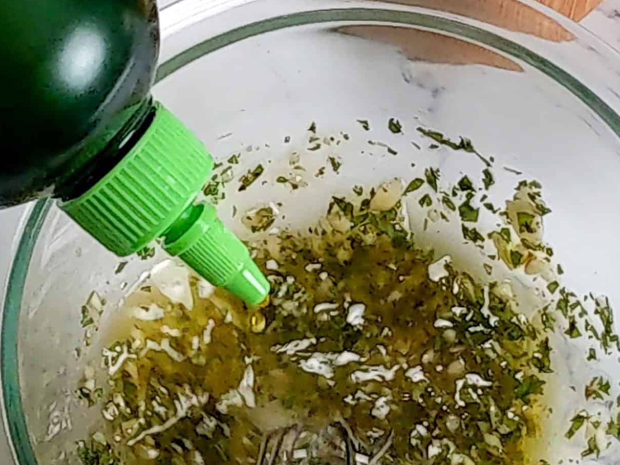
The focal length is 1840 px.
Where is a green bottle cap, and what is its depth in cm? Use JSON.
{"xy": [167, 209], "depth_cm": 40.0}
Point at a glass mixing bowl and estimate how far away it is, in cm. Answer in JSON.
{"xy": [599, 244], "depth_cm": 50.1}
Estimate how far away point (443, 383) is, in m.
0.506
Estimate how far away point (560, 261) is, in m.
0.512
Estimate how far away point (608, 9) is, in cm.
54.3
